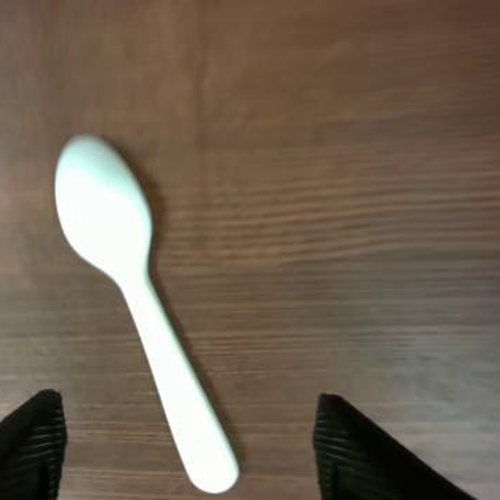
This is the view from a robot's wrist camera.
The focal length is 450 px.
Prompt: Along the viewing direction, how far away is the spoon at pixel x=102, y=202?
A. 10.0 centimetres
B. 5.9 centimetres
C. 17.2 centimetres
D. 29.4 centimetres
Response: C

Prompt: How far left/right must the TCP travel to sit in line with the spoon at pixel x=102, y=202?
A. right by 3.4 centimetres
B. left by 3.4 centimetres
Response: B

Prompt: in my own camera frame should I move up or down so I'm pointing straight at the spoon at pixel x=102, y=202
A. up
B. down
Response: A

